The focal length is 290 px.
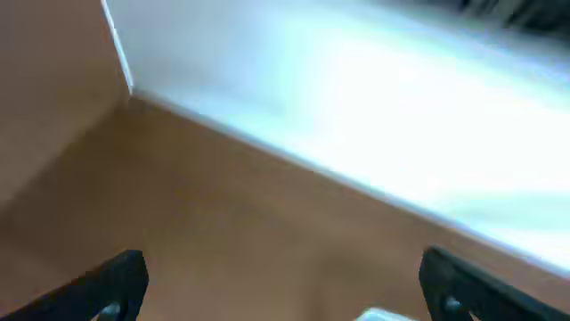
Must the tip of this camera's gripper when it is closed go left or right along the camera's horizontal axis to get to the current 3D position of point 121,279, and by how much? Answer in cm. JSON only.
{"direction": "left", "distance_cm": 4.6}

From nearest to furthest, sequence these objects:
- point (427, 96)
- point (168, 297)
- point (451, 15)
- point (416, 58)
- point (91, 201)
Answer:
point (451, 15) < point (416, 58) < point (427, 96) < point (168, 297) < point (91, 201)

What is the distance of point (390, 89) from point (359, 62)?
0.070 meters

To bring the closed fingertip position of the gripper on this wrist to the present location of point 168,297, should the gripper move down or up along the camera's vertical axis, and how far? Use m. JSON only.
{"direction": "down", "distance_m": 0.211}

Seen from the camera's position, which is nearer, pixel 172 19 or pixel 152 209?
pixel 172 19

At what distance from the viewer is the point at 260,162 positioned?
0.721 meters

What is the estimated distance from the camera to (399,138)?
55.0 cm

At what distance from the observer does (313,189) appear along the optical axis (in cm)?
70.0

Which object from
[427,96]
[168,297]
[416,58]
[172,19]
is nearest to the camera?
[416,58]

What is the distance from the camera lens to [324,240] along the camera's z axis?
62.9 centimetres

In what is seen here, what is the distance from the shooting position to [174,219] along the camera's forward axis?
60.1cm

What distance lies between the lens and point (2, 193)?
1.834 ft

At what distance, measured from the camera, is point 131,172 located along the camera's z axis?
64.9 centimetres

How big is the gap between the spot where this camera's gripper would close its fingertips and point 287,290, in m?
0.508

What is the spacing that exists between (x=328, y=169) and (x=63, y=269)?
56.3 cm

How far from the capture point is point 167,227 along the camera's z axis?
58.9cm

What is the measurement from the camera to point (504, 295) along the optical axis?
2.45 inches

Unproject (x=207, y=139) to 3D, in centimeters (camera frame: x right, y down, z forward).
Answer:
(-20.0, -5.6, 73.8)

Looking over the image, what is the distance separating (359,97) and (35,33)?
579mm

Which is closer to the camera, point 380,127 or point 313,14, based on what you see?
point 313,14

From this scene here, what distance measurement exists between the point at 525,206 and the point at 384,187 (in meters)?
0.263

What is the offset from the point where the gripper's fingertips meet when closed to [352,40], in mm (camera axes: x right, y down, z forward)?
(104, -222, 354)

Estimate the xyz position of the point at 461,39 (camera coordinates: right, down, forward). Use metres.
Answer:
(0.240, -0.166, 0.391)

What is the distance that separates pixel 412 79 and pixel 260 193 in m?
0.394

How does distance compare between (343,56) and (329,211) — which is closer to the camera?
(343,56)

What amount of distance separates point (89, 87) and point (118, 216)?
0.302 m

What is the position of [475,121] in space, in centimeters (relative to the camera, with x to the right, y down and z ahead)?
(30.8, -6.5, 46.8)
